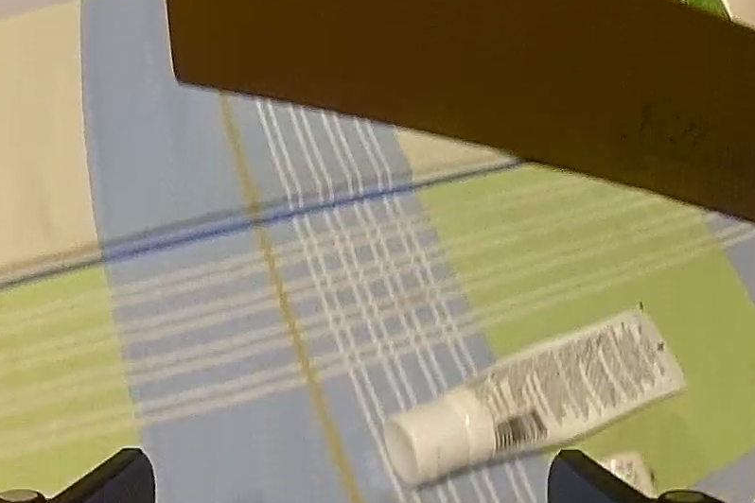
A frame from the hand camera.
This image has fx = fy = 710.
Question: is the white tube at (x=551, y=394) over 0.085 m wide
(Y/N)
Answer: N

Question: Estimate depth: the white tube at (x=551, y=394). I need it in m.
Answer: 0.269 m

